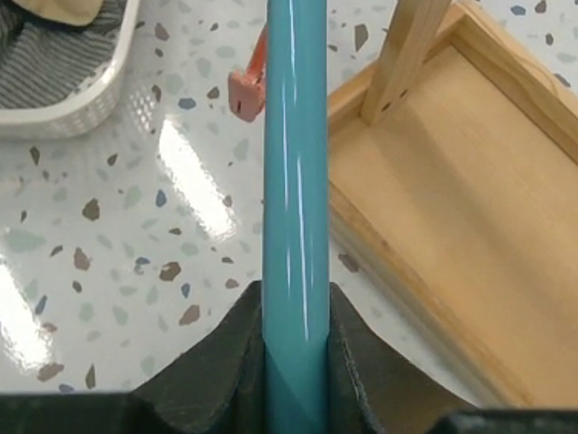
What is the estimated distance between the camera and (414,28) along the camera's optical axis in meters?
0.423

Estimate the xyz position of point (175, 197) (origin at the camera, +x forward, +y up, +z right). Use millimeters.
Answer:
(523, 17, -98)

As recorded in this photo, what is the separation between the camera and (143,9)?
1.912 feet

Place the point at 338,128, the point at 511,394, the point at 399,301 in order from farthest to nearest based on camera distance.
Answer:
the point at 338,128 > the point at 399,301 > the point at 511,394

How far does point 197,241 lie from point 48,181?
13.9 cm

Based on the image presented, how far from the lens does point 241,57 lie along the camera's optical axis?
57.2 cm

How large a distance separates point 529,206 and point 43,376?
17.03 inches

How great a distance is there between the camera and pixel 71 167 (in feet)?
1.727

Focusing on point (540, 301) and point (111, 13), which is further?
point (111, 13)

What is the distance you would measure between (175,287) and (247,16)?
0.898 feet

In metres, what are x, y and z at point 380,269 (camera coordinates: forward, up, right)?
(0.473, -0.041, 0.072)

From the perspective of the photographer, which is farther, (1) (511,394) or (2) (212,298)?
(2) (212,298)

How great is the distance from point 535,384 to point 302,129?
450mm

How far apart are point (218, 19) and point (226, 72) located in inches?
2.34

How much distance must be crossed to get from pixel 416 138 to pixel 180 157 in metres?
0.213

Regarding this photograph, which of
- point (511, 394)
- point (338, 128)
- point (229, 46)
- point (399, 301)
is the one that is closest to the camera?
point (511, 394)

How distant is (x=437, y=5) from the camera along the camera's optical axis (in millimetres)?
416

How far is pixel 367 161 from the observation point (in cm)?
54.0

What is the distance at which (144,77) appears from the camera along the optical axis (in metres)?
0.559

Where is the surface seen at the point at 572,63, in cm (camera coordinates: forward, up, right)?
(59.3, 15.3, 28.3)

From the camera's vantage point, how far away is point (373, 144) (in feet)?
1.790

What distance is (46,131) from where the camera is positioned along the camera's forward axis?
0.485 meters

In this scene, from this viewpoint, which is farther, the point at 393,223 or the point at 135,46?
the point at 135,46
